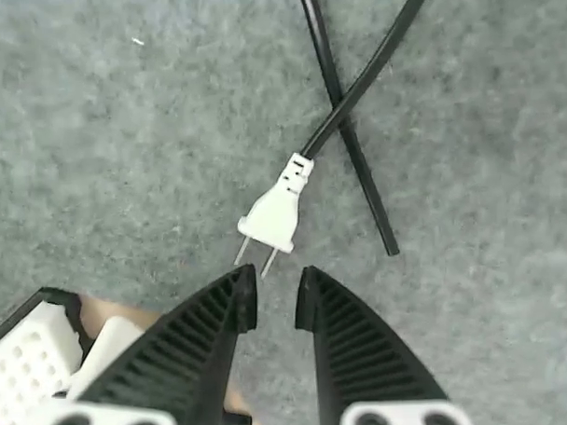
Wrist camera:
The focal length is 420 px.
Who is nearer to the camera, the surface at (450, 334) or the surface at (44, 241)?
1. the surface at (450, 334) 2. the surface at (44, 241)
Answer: 2. the surface at (44, 241)
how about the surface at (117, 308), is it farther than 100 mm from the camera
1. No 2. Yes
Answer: 2. Yes
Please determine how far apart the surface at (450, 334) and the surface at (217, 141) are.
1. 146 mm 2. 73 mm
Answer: 1. 146 mm
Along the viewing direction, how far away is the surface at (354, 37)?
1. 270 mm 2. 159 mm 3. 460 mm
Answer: 2. 159 mm
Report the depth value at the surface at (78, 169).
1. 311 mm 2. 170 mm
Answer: 2. 170 mm
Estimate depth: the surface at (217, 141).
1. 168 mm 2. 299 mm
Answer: 1. 168 mm
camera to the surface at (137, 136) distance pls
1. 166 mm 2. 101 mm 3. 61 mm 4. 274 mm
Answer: 1. 166 mm
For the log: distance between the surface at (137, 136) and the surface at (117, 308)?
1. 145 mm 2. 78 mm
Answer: 2. 78 mm
